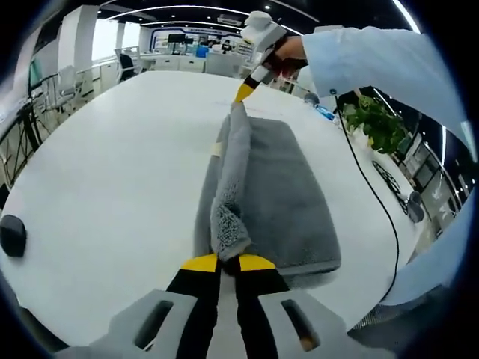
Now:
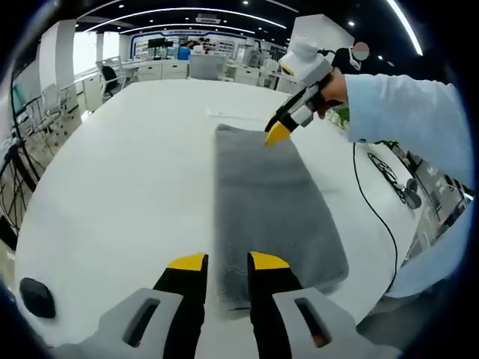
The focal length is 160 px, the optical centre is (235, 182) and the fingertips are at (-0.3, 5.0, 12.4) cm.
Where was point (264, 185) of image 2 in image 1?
[257, 160]
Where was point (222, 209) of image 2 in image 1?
[211, 182]
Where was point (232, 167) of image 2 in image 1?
[226, 142]
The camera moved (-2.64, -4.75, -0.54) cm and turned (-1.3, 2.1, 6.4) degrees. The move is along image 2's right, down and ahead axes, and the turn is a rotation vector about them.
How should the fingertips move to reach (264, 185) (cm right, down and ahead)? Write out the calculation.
Match in image 1: (257, 160)
Lens distortion: small
Corrected for the turn = (257, 160) rotated by (1.3, -2.1, -6.4) degrees = (248, 154)
Disparity in y = 154 − 185 = -31 px
Pixels from centre = 154 − 182 = -28 px
Depth = (focal length × move down − pixels from centre × move ahead) / disparity = (160 × (-4.75) − (-28) × (-0.54)) / (-31) = (-760 − 15.12) / (-31) = -775.12 / (-31) = 25.0 cm
Right of the camera ≈ 4.7 cm
Down from the camera ≈ 0.4 cm
Offset = (right, down, depth) − fingertips = (4.7, 0.4, 25.0) − (-0.3, 5.0, 12.4) = (5.0, -4.6, 12.6) cm
Would closing now pinch that exact spot? no
